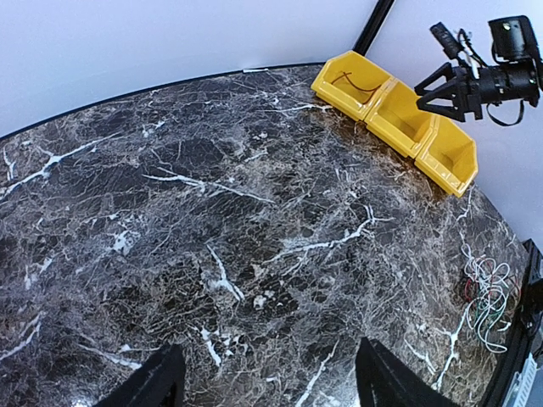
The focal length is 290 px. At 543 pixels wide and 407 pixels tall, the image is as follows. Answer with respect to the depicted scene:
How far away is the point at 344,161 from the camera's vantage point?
0.463 m

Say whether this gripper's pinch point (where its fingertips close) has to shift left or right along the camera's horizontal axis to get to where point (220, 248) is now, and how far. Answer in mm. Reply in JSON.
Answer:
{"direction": "left", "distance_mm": 51}

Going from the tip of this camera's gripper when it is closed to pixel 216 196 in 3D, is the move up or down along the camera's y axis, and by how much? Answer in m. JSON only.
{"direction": "up", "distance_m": 0.065}

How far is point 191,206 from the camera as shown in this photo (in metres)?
0.335

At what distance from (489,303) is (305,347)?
36.3cm

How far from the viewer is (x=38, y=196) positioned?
11.00 inches

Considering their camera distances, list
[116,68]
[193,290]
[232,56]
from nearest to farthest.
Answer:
[193,290], [116,68], [232,56]

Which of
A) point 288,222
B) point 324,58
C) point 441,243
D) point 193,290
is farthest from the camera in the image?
point 324,58

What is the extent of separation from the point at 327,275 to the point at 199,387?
191 mm

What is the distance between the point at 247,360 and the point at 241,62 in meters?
0.541

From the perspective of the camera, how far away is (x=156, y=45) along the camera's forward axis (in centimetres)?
40.8

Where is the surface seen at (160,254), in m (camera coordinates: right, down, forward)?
(-0.109, 0.053, 0.292)

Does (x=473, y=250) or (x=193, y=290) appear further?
(x=473, y=250)

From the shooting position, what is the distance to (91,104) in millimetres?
410

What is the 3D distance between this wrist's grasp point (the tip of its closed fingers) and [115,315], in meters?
0.215

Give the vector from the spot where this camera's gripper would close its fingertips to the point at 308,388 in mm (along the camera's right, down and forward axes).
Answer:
(42, 131, 158)

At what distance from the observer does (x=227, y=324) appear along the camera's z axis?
27.1cm

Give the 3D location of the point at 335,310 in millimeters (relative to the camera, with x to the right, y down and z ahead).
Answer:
(81, 120, 309)

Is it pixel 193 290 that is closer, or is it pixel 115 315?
pixel 115 315

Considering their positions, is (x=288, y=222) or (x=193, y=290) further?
(x=288, y=222)

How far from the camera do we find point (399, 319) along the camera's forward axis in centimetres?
32.3

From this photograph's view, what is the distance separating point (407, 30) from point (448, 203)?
0.490m

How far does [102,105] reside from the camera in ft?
1.275

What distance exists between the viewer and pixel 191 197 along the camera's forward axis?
13.46 inches

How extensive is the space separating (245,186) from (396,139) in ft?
1.020

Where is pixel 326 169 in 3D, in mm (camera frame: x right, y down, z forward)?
(95, -55, 438)

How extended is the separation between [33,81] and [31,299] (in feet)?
1.008
